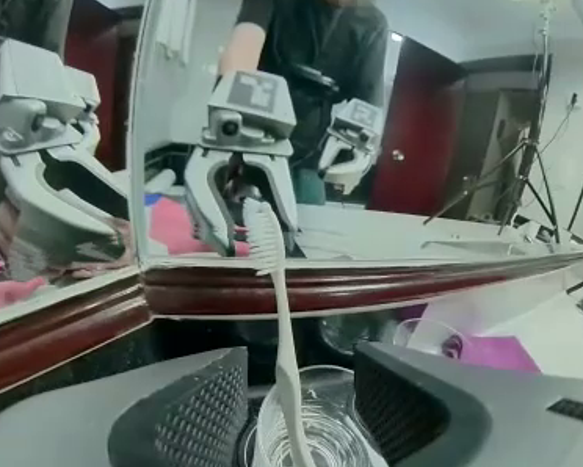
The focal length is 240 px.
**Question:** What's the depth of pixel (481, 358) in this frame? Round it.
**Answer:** 24 cm

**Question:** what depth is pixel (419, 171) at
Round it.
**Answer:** 168 cm

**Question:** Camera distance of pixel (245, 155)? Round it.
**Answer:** 24 cm

